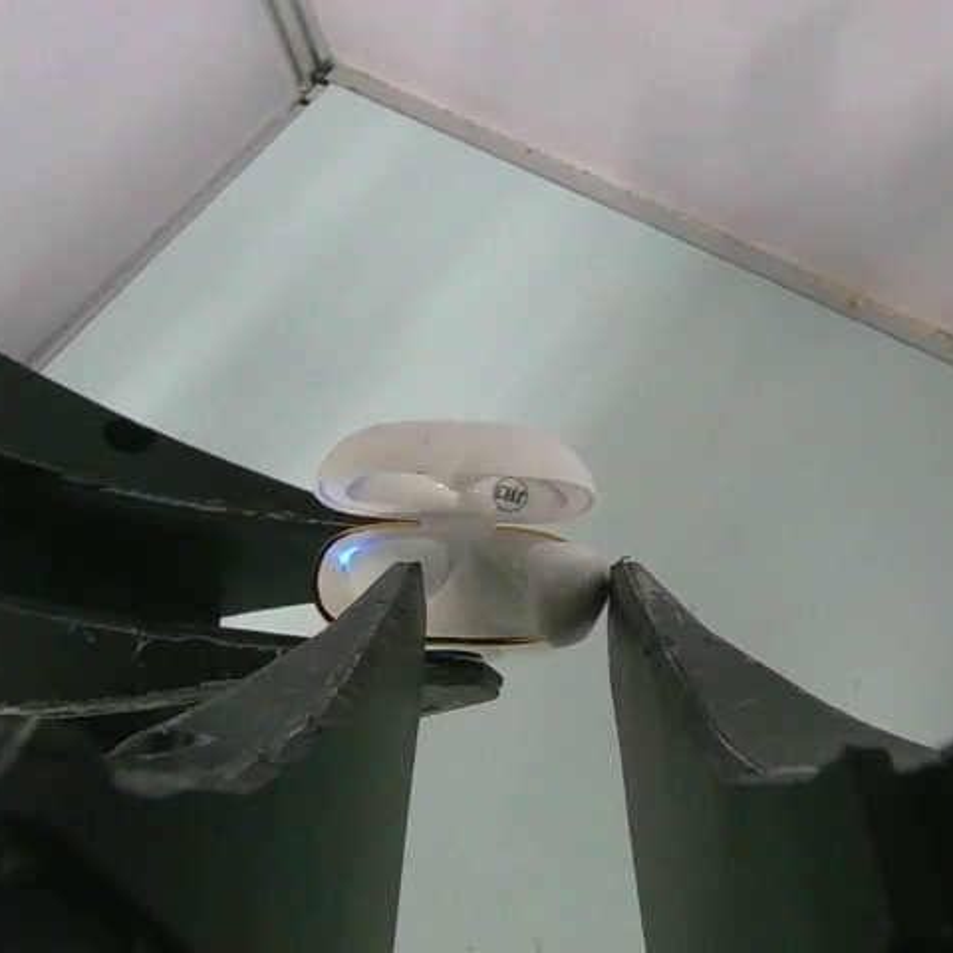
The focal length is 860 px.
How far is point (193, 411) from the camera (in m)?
0.64
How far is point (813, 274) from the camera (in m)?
0.64
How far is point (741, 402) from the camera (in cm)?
59.8
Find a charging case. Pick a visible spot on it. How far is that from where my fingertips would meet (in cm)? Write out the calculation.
Where the fingertips would meet: at (516, 578), depth: about 14.9 cm
Charging case: at (461, 485), depth: about 15.4 cm
Ahead = object depth - fingertip depth = 15.4 - 14.9 = 0.5 cm
Right of the fingertips: about -1.0 cm
Down from the fingertips: about -1.6 cm
Straight-line distance = sqrt(ahead^2 + right^2 + down^2) = sqrt(0.5^2 + (-1.0)^2 + (-1.6)^2) = 2.0 cm
